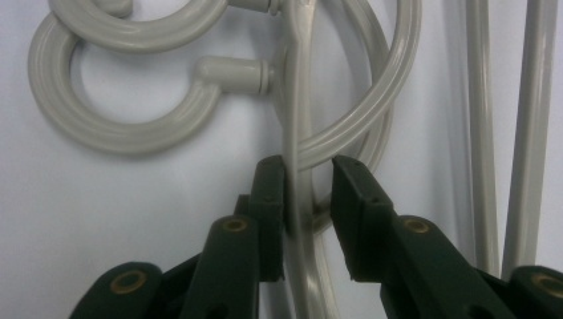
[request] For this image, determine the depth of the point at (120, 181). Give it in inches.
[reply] Roughly 4.0 in from the viewpoint.
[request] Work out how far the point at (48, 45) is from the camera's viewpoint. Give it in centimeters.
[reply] It's 9.9 cm away.
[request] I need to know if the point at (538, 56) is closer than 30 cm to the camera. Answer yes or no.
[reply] yes
